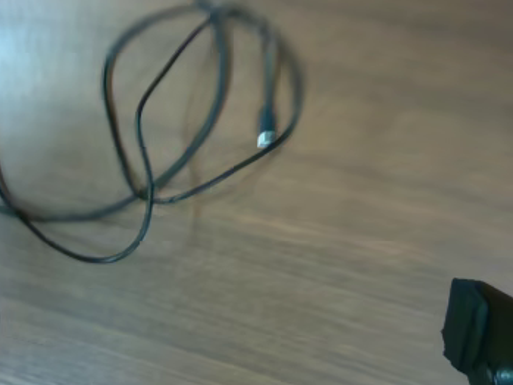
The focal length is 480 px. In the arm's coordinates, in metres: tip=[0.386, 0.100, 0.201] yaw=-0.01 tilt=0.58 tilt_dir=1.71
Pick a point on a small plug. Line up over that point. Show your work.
Small plug: pixel (268, 116)
Spot straight below the gripper: (261, 232)
Gap right in the picture ≈ 0.004 m
Gap up in the picture ≈ 0.075 m
Picture right, in the arm's axes = (cos(yaw), sin(yaw)) = (cos(-0.01), sin(-0.01)) = (1.000, -0.010)
Picture up, in the arm's axes = (-sin(yaw), cos(yaw)) = (0.010, 1.000)
Move = gap right × picture right + gap up × picture up = 0.004 × (1.000, -0.010) + 0.075 × (0.010, 1.000) = (0.005, 0.075) m
Target = tip + move = (0.386, 0.100) + (0.005, 0.075) = (0.391, 0.175) m
Distance to move = √(0.005² + 0.075²) = 0.075 m
Lined up before moving (within 0.02 m)? 0.075 ≥ 0.02, so no
